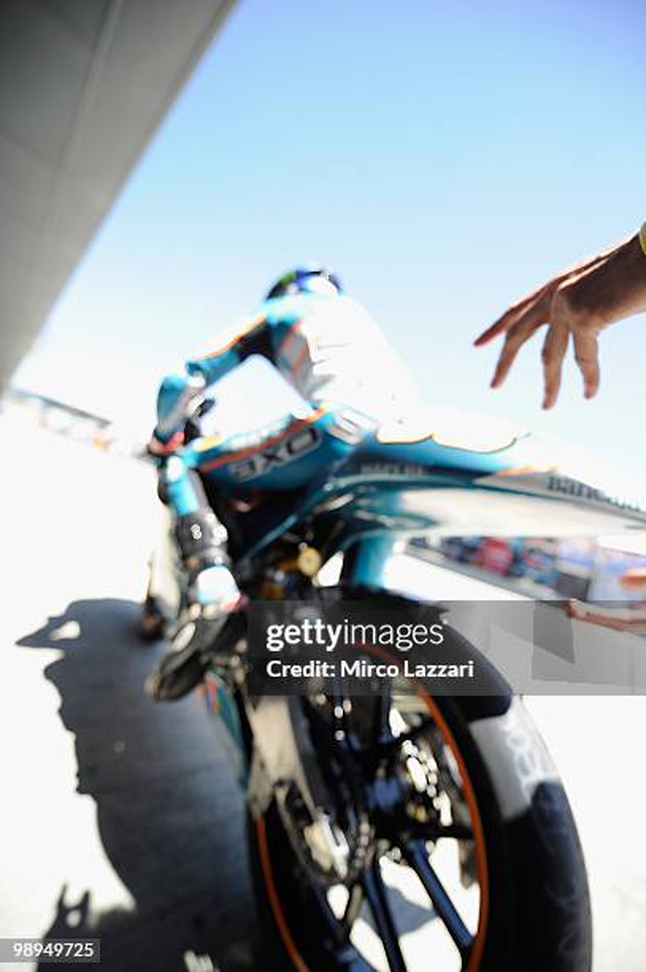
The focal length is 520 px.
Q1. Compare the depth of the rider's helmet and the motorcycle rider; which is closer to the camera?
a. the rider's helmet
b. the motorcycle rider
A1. b. the motorcycle rider

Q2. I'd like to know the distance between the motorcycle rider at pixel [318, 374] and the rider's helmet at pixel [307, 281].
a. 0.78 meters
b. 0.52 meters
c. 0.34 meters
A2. b. 0.52 meters

